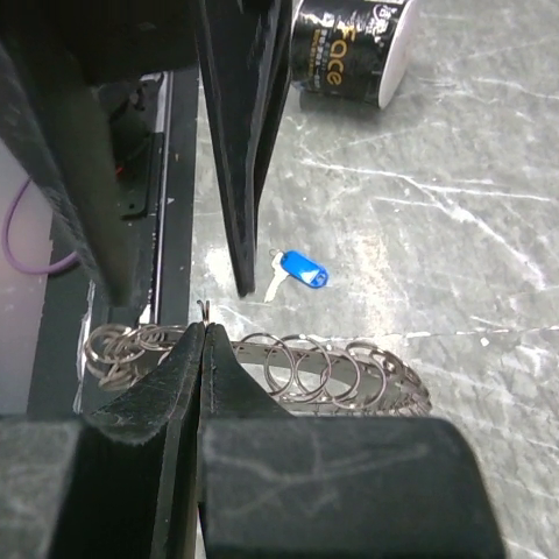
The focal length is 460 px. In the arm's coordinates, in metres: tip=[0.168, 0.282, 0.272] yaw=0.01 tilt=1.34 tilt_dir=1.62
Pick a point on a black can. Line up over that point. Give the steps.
Black can: pixel (348, 43)
Spot straight below the gripper: (280, 436)
Error right in the picture ~ 0.091 m
Error up in the picture ~ 0.338 m
Picture right, in the arm's axes = (cos(yaw), sin(yaw)) = (cos(0.01), sin(0.01)) = (1.000, 0.010)
Picture up, in the arm's axes = (-sin(yaw), cos(yaw)) = (-0.010, 1.000)
Move = error right * picture right + error up * picture up = 0.091 * (1.000, 0.010) + 0.338 * (-0.010, 1.000) = (0.088, 0.339) m
Target = tip + move = (0.168, 0.282) + (0.088, 0.339) = (0.256, 0.621) m
Length of the move = sqrt(0.088**2 + 0.339**2) = 0.350 m
Lined up to begin with (within 0.02 m)? 0.350 >= 0.02, so no
